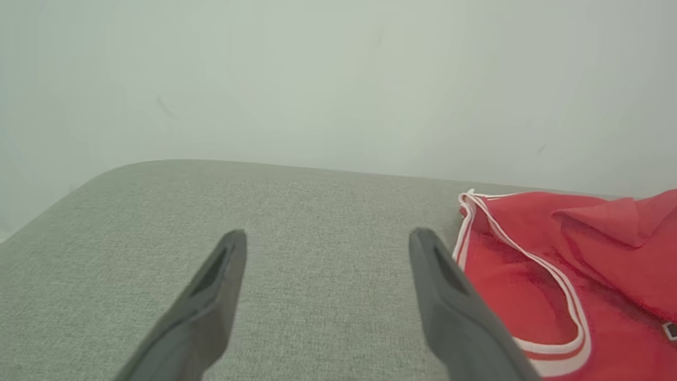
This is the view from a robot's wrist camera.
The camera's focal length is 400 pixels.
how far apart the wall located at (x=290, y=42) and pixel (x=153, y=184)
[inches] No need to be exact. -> 11in.
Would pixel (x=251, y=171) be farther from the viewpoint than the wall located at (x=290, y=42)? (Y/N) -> N.
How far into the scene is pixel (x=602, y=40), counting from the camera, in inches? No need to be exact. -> 22in.
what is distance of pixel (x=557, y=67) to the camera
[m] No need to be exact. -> 0.57m.
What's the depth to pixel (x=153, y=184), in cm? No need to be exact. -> 43cm.
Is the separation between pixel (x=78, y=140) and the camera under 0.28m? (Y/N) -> N.
